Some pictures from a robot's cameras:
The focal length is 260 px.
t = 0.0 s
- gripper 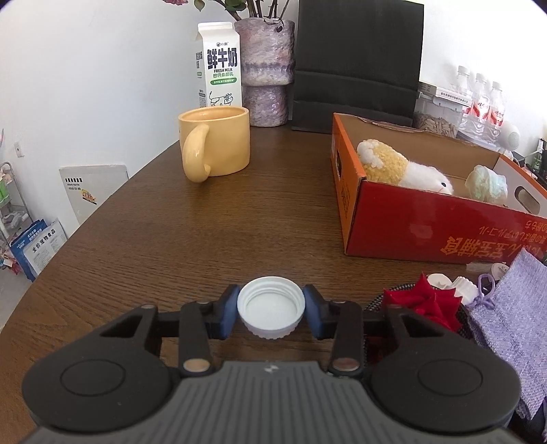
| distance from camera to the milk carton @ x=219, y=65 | 392mm. |
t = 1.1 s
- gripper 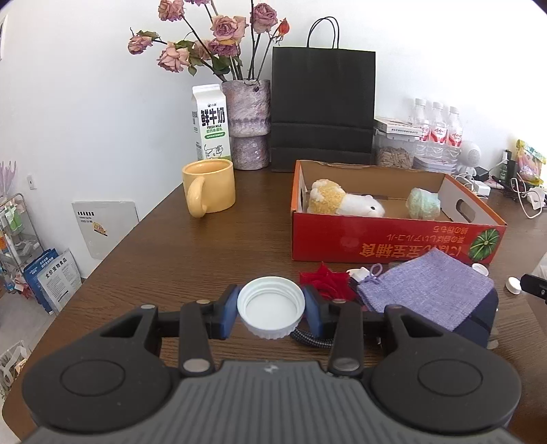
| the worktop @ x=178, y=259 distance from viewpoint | 334mm. |
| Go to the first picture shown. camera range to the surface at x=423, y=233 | 177mm. |
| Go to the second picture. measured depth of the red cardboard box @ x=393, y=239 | 289mm. |
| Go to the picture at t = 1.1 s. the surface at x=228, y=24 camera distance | 390mm. |
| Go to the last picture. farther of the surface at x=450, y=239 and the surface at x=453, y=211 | The surface at x=453, y=211. |
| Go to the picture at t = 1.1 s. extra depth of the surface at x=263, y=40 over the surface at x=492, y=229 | 307mm. |
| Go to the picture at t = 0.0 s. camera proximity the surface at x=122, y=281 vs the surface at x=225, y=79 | The surface at x=122, y=281. |
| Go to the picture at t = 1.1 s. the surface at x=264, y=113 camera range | 587mm. |
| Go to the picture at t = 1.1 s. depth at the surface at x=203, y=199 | 431mm. |
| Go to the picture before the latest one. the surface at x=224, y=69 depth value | 402mm. |
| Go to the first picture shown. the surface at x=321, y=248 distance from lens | 215mm. |
